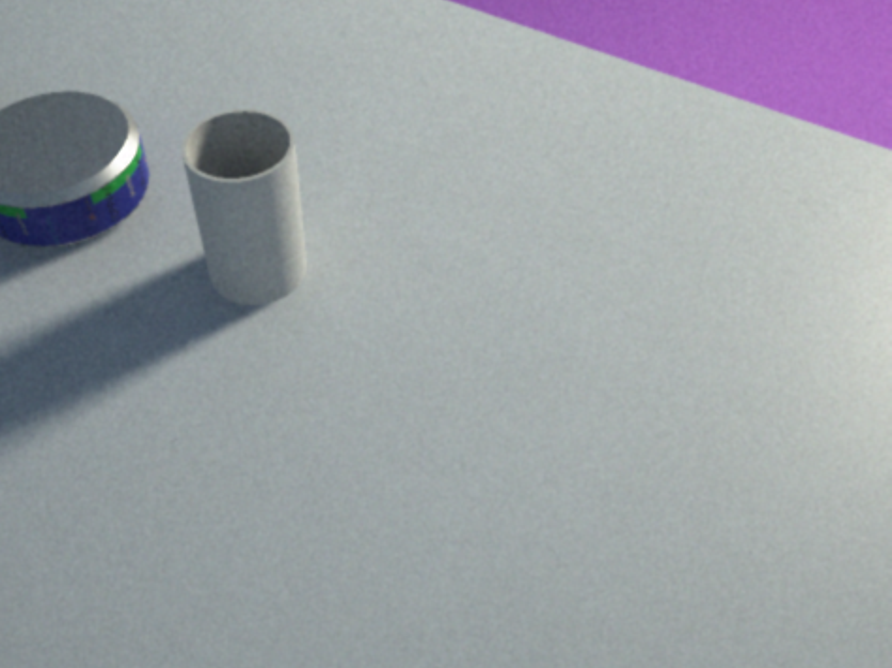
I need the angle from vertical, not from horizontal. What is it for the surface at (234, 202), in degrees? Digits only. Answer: 1
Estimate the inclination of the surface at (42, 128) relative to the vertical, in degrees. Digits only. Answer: 90
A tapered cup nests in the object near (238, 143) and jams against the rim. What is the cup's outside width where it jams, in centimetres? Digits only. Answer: 4.3
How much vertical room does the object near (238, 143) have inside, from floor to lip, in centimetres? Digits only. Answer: 7.0
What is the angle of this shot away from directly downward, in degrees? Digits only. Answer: 39
